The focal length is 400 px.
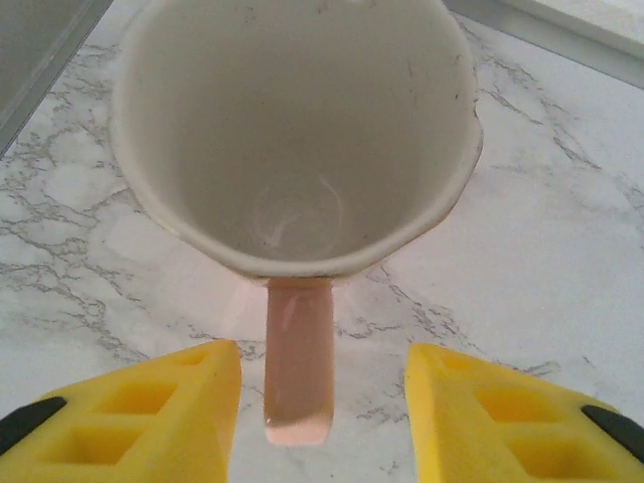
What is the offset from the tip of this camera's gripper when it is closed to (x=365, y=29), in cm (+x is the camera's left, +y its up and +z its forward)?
(-1.0, 8.3, 0.4)

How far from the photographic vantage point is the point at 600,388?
0.186m

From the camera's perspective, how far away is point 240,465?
0.169m

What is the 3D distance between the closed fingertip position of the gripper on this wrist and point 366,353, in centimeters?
9.4

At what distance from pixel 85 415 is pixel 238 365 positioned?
37mm

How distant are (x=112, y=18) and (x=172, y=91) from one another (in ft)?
0.556

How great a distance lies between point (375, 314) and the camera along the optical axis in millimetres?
188

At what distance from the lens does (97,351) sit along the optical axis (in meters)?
0.177

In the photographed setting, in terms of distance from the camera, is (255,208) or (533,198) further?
(533,198)

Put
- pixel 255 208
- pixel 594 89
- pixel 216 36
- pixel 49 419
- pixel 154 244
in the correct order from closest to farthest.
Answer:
pixel 49 419 → pixel 216 36 → pixel 255 208 → pixel 154 244 → pixel 594 89

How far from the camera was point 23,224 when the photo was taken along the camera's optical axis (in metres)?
0.188

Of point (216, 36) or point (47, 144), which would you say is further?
point (47, 144)

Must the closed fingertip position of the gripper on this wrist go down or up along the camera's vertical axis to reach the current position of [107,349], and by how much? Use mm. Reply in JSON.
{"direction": "down", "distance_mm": 20}

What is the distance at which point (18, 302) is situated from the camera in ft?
0.589

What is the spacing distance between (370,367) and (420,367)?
104 millimetres

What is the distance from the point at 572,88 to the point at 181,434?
26.2cm

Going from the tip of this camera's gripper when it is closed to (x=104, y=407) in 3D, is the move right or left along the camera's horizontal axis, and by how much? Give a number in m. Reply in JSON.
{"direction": "left", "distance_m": 0.037}

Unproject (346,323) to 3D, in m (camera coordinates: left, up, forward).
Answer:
(-0.012, -0.039, 0.186)

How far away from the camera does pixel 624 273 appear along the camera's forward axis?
20.0 cm

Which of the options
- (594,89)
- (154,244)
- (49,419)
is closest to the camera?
(49,419)

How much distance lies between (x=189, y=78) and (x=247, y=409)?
0.454 ft

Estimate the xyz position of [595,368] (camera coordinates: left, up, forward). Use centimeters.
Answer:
(-13.3, -6.2, 18.8)

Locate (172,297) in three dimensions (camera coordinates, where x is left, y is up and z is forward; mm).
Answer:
(69, -27, 184)

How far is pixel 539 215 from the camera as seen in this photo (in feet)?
0.673

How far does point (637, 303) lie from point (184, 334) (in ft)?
0.733

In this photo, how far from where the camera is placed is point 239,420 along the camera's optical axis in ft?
0.569

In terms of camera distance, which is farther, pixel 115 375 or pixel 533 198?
pixel 533 198
